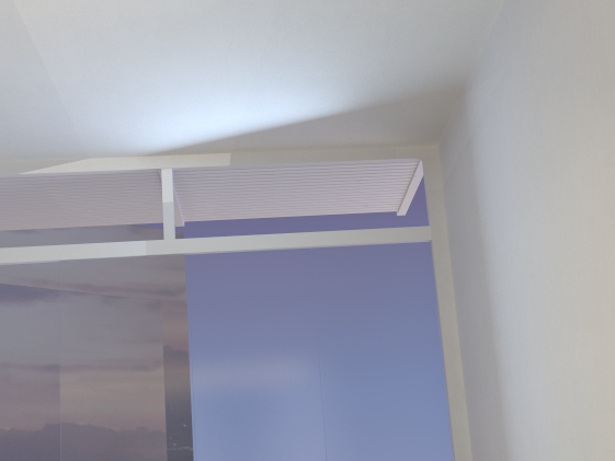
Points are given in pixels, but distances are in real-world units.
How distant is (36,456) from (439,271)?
737 cm

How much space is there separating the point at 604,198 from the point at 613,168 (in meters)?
0.18

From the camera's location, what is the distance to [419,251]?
8069mm

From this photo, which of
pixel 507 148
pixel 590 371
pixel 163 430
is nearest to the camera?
pixel 590 371

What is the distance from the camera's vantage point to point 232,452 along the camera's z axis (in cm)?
754

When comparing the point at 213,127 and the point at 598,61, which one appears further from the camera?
the point at 213,127

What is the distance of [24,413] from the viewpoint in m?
13.1

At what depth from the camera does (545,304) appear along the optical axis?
17.7ft

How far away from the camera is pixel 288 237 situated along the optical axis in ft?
26.3

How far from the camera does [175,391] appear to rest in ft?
25.1

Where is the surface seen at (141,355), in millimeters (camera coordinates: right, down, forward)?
(-1284, 979, 7731)

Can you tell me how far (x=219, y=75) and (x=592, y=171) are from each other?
121 inches

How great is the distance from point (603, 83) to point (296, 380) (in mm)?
4100

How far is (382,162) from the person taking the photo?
833 cm

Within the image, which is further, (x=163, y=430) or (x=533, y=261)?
(x=163, y=430)

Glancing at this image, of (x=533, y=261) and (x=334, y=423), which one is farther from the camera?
(x=334, y=423)

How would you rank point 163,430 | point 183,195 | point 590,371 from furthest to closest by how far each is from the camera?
point 183,195, point 163,430, point 590,371

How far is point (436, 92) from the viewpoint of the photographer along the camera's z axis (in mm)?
7277

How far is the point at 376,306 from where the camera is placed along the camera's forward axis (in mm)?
7921

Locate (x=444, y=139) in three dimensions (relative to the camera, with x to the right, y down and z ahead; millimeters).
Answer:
(1131, -752, 7994)

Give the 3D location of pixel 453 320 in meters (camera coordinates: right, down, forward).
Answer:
(1.19, 0.74, 7.88)

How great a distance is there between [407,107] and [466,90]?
1.87 ft

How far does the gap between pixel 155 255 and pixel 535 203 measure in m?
3.54
